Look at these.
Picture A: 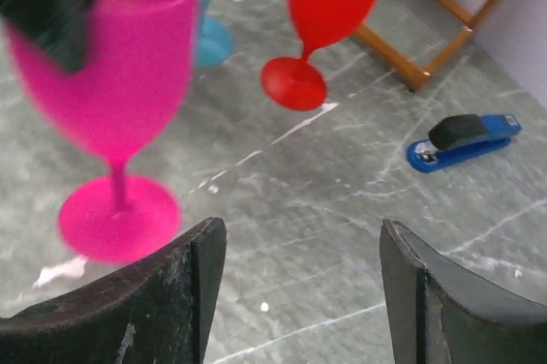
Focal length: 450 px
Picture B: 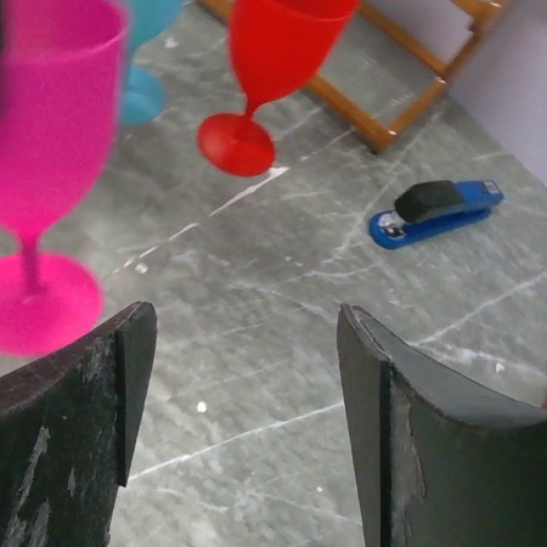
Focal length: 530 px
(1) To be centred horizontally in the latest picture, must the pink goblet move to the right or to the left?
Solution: Right
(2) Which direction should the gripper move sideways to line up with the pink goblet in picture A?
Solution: Left
